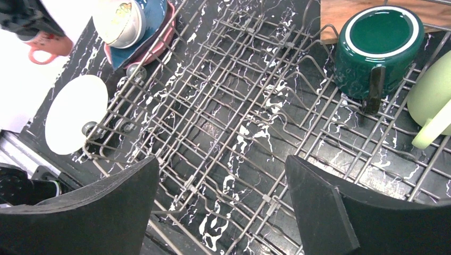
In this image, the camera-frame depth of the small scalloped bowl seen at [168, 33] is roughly 0.482 m.
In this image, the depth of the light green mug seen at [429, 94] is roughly 0.250 m.
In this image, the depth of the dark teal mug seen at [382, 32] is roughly 0.257 m.
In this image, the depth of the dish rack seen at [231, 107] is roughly 0.394 m.
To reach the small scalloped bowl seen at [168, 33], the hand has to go left.
